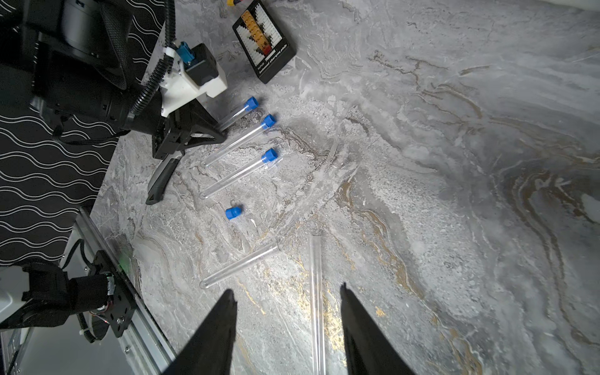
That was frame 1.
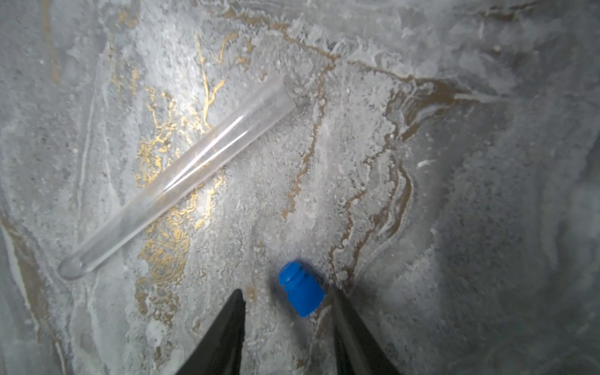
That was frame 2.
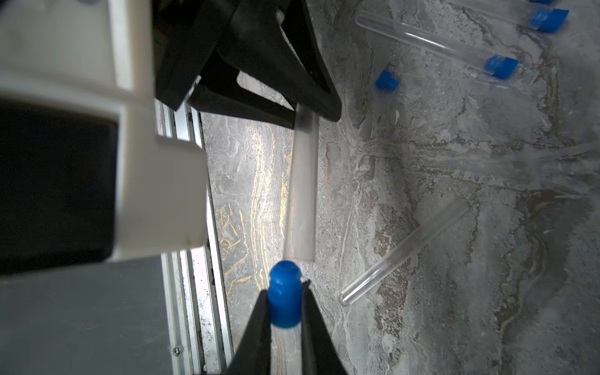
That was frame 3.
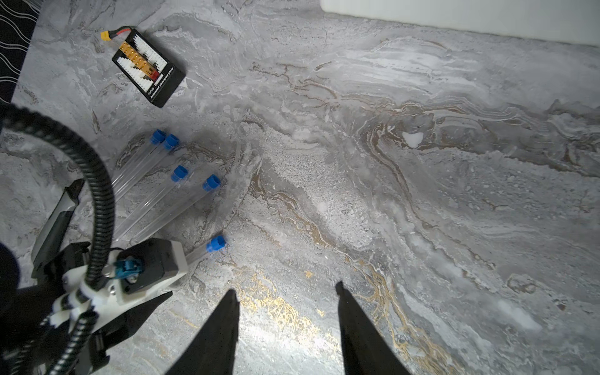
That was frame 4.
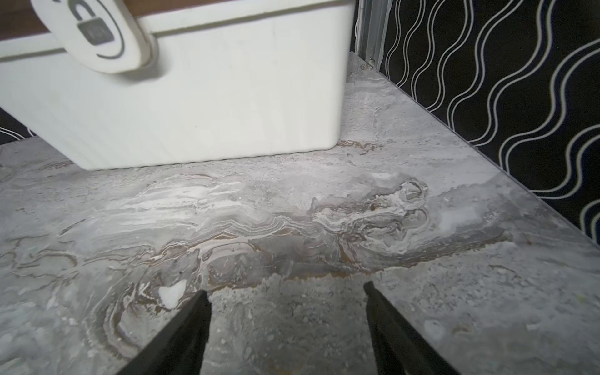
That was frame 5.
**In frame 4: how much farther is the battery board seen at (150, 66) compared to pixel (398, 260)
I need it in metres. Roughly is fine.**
0.12

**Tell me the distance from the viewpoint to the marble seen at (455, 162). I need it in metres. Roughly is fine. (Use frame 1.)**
0.21

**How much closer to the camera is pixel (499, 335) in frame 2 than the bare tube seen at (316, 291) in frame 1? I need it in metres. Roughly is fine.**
0.14

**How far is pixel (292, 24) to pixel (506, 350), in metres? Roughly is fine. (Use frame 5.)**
0.22

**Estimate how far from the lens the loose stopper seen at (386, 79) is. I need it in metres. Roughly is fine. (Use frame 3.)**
0.22

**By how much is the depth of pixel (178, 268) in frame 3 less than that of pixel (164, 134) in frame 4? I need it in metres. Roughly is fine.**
0.06

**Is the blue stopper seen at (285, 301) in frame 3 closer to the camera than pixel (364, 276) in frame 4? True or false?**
True.

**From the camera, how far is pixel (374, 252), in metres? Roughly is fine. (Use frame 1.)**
0.23

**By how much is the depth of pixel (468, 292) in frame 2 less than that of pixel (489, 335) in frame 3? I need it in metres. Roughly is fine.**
0.09

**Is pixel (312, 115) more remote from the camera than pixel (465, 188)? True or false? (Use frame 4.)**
True.

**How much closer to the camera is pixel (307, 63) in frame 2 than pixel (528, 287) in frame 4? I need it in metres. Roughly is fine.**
0.10

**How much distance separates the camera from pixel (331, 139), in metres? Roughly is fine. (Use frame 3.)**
0.24

